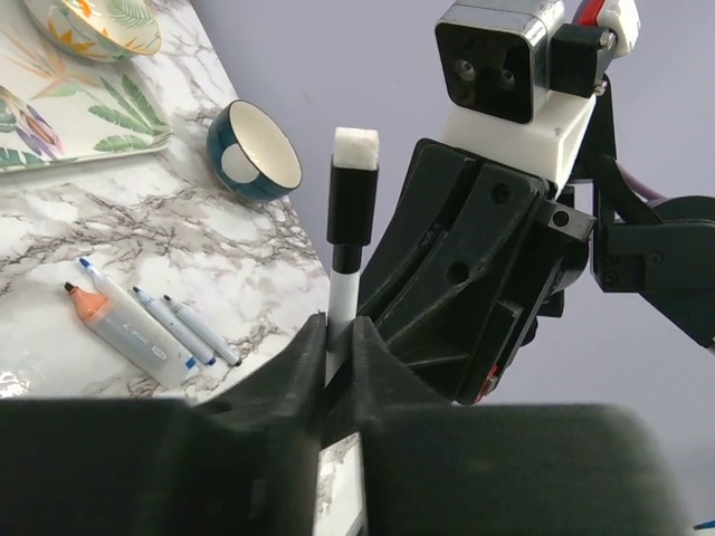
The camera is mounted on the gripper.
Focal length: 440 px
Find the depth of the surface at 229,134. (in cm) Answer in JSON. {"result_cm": 44.5}
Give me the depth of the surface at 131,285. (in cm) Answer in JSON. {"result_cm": 33.7}
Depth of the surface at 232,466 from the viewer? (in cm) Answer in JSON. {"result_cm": 5.0}
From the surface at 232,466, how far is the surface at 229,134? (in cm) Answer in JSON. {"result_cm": 44.4}
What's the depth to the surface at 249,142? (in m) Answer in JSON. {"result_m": 0.496}
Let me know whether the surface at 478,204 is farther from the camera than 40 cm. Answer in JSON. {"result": false}
